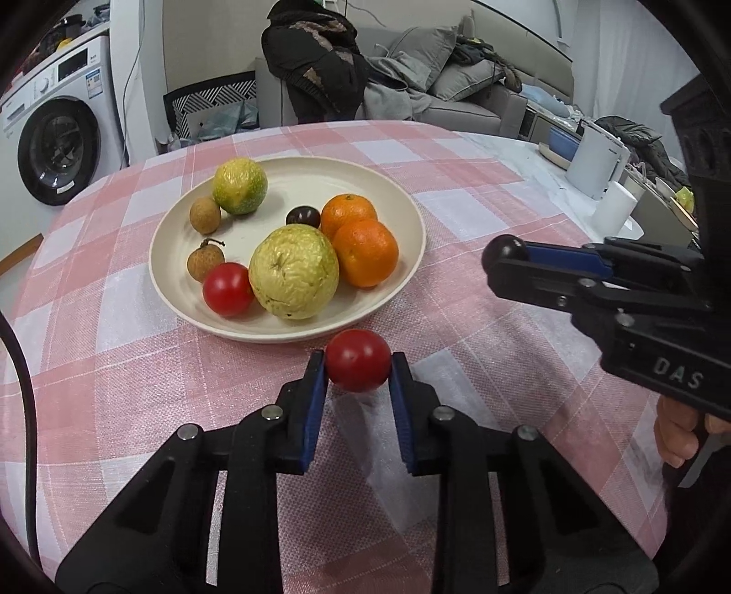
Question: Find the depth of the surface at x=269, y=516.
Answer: 4.2 cm.

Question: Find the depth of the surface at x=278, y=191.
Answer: 24.7 cm.

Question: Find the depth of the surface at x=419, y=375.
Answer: 14.9 cm.

